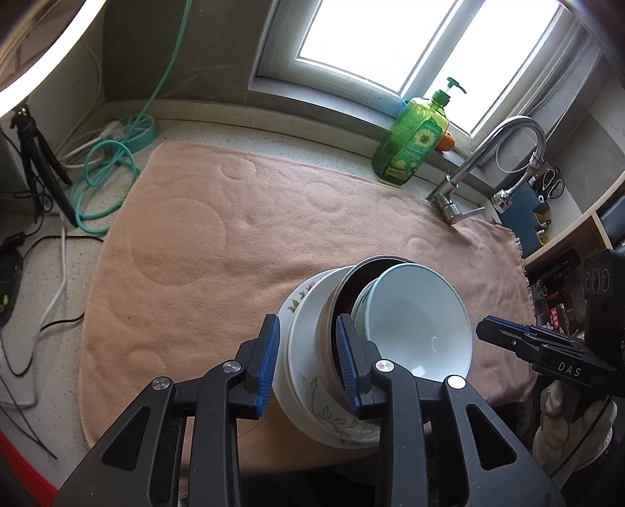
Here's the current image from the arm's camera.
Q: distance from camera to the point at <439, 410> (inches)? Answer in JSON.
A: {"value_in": 2.4}
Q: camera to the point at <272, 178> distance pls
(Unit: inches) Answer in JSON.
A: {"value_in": 13.6}
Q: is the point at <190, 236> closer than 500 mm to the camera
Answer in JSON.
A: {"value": true}
